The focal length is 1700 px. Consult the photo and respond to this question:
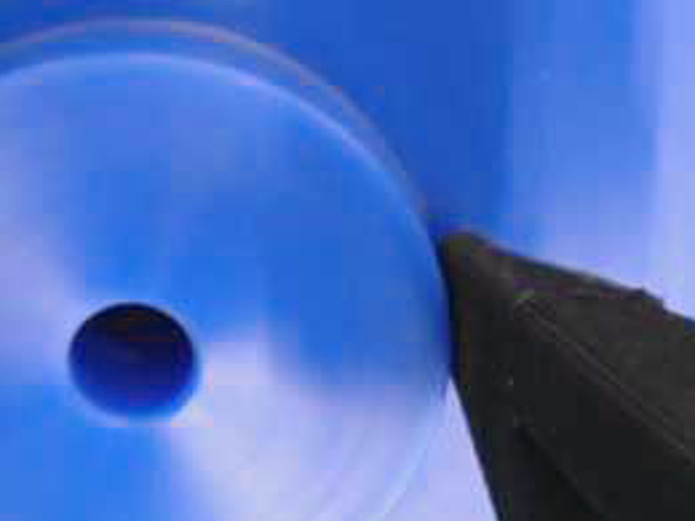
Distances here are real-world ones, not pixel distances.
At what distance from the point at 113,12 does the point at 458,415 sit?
57 mm

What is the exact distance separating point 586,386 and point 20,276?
6.4cm

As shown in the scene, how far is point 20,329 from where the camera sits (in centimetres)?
16.9

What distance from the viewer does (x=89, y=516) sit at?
17.7 centimetres

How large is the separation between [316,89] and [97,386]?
1.50 inches

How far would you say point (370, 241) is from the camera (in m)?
0.170

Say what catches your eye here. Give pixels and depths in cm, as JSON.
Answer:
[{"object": "toothed bright-blue plastic gear", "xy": [137, 164], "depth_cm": 16.4}]

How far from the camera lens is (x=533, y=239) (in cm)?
18.0

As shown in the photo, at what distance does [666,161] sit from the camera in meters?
0.178

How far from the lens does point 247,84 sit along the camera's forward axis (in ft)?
0.533

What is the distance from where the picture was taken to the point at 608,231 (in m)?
0.180

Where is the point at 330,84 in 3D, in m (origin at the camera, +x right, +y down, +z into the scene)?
(-0.002, -0.018, 0.171)

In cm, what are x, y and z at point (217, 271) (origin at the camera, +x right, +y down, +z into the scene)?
(-1.3, 0.1, 16.9)

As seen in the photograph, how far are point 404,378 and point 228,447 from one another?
2.0 centimetres

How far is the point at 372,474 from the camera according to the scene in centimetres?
17.8
